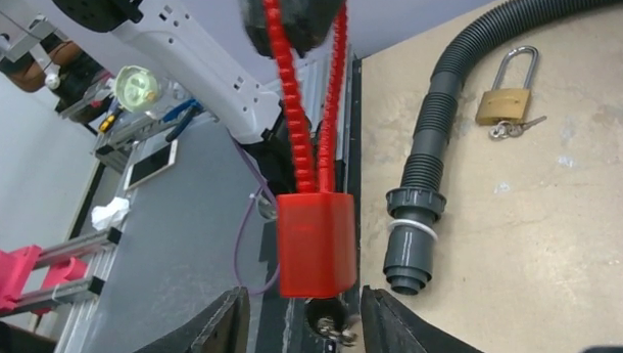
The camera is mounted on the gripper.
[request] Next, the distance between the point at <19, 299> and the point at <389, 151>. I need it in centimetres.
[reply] Roughly 85.9 centimetres
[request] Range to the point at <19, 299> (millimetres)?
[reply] Roughly 940 millimetres
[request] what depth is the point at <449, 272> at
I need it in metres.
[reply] Roughly 0.480 metres
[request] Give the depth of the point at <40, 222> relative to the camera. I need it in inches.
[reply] Roughly 108.5 inches
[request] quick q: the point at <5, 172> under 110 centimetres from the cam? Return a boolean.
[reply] False
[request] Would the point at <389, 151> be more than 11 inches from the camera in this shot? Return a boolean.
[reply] True
